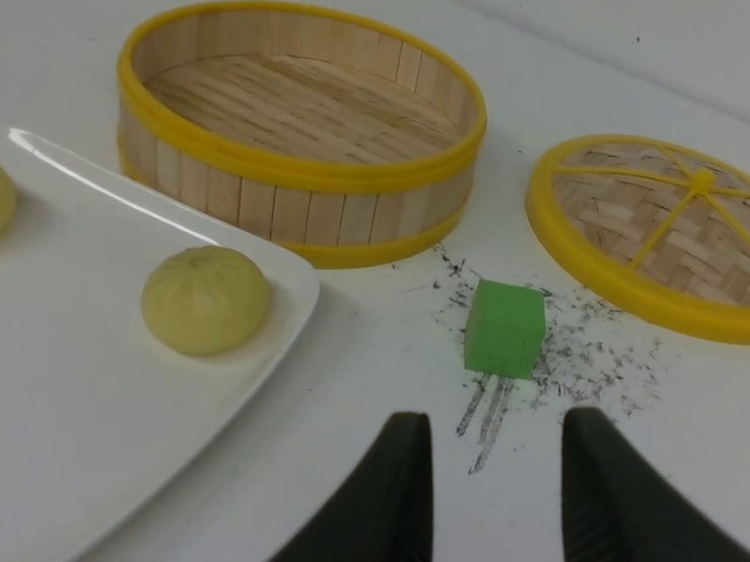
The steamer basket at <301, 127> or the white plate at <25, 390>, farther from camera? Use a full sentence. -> Seen from the camera, of the steamer basket at <301, 127> and the white plate at <25, 390> the further one is the steamer basket.
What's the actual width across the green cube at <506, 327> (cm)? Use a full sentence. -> The width of the green cube at <506, 327> is 4.1cm.
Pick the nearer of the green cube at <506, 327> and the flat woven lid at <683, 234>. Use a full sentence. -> Of the green cube at <506, 327> and the flat woven lid at <683, 234>, the shallower in depth is the green cube.
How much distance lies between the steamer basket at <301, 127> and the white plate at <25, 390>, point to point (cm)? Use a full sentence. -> Between the steamer basket at <301, 127> and the white plate at <25, 390>, the distance is 24.0cm.
